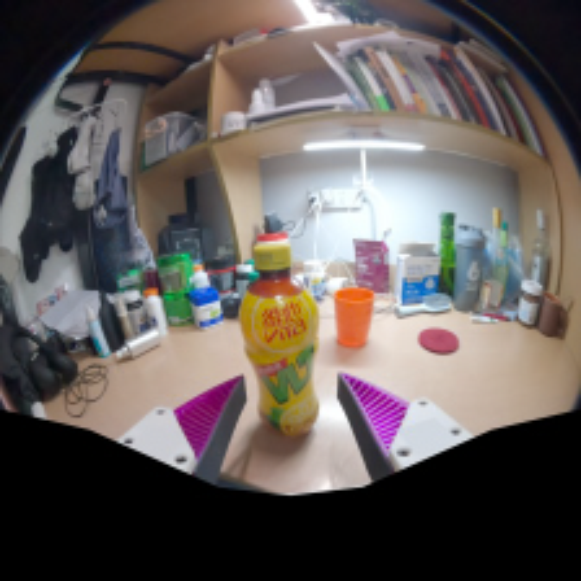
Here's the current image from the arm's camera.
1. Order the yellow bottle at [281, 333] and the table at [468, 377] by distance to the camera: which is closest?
the yellow bottle
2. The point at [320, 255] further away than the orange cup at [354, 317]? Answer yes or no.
yes
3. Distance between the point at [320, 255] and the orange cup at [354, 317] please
20.5 in
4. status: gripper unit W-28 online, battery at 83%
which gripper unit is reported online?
The unit reported online is W-28.
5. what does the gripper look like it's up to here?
It looks like it's lining up to grasp the drink bottle standing between its jaws.
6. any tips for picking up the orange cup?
Grip the sides gently, keep it upright
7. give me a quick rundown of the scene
A two-jaw gripper with purple pads is over a cluttered wooden desk, with a yellow-labelled drink bottle right in front of it and an orange cup behind. Assorted bottles and boxes line the back of the desk, with a shelf of books above. Clothes hang on the left.
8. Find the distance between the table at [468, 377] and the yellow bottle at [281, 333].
12.6 in
